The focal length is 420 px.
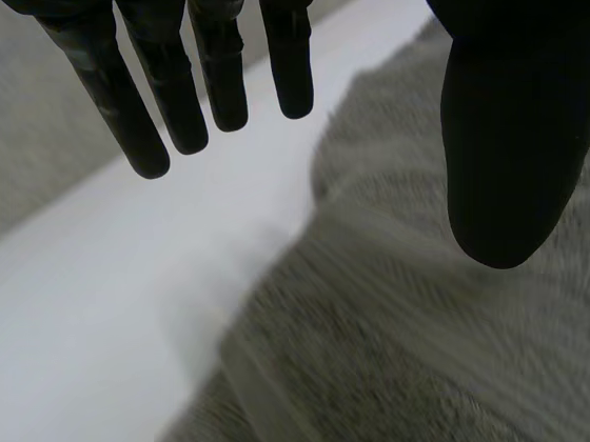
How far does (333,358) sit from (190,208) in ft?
0.743

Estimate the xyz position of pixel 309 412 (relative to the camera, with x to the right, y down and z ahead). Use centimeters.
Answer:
(0.6, 8.0, 17.0)

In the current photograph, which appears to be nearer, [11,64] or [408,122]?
[408,122]

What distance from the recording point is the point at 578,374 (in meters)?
0.143

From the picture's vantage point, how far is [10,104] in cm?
53.2

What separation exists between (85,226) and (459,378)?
0.417 meters

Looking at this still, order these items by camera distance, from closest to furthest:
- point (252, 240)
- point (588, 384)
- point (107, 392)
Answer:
point (588, 384), point (107, 392), point (252, 240)

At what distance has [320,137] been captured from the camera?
36.7cm

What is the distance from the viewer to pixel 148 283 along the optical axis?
0.994 feet

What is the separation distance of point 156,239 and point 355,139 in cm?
18.7

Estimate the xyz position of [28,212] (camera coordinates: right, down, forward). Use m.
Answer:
(-0.379, -0.013, 0.580)

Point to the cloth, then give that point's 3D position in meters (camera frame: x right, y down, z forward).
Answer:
(457, 370), at (0.063, 0.058, 0.158)

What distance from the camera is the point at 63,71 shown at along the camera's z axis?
551 mm

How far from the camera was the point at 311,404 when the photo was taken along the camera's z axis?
0.565 ft

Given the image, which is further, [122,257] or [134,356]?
[122,257]

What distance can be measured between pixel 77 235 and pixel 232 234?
23.1cm

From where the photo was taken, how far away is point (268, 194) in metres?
0.329

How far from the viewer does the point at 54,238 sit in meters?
0.466
